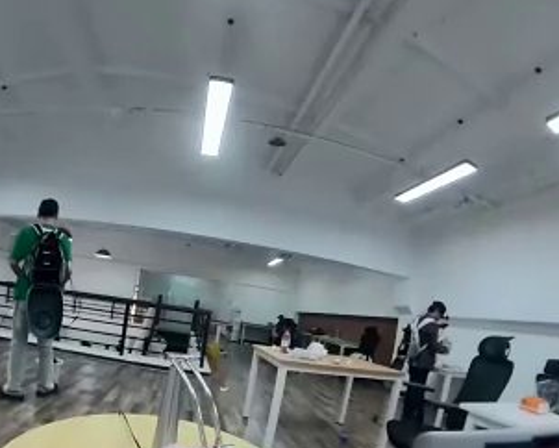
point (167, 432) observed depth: 12.4 in
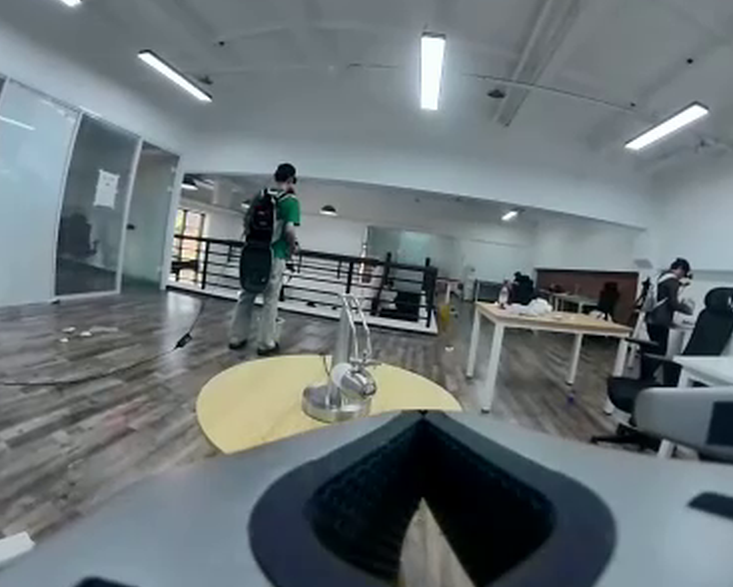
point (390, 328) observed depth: 178.9 in
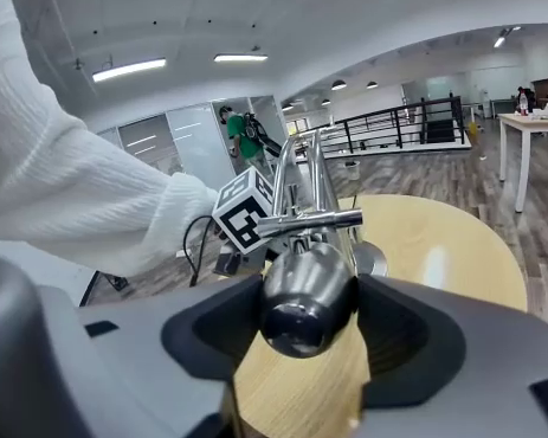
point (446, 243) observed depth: 9.8 in
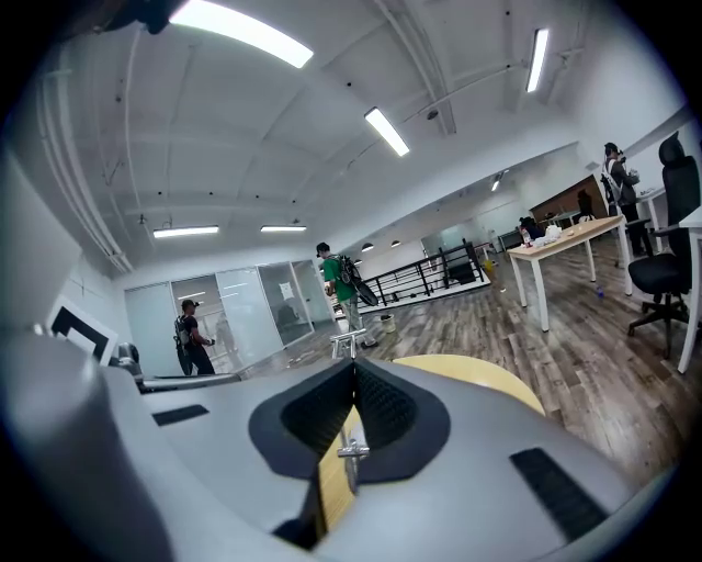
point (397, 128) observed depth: 103.0 in
